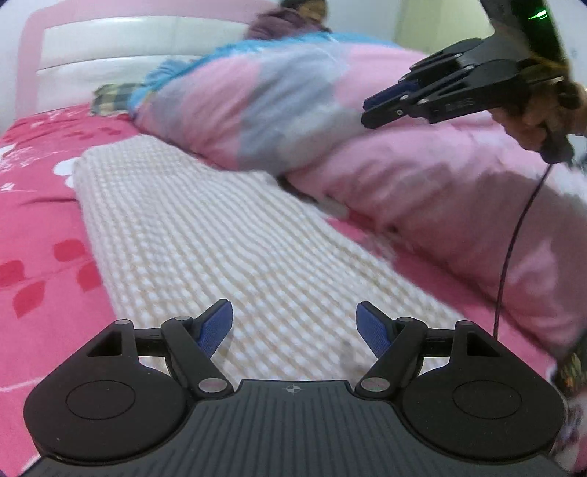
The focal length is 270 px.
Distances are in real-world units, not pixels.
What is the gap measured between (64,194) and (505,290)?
2.111 ft

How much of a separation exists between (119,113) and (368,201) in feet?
2.688

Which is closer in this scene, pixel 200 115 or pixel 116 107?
pixel 200 115

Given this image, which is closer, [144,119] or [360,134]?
[360,134]

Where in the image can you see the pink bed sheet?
(37, 228)

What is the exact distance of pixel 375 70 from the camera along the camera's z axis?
30.9cm

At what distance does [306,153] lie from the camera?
1.162 feet

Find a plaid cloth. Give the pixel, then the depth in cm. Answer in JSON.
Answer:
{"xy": [109, 97], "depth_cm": 66.0}

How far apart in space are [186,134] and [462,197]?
0.438 meters

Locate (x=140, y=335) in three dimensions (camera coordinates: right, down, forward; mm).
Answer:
(-54, 33, 79)

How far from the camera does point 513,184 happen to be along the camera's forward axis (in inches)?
9.10

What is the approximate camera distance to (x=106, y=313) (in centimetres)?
19.8

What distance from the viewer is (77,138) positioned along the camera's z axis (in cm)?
52.2

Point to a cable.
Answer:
(510,247)

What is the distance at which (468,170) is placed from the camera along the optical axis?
0.260 meters

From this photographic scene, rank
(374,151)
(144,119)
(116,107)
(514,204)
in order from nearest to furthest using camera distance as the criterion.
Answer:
1. (514,204)
2. (374,151)
3. (144,119)
4. (116,107)

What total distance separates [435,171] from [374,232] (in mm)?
119

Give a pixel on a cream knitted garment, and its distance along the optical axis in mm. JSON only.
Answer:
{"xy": [228, 235], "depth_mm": 272}

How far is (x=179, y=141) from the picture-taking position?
0.456 metres

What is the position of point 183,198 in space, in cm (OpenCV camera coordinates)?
(-14.0, -5.2, 31.4)

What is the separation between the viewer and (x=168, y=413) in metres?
0.046
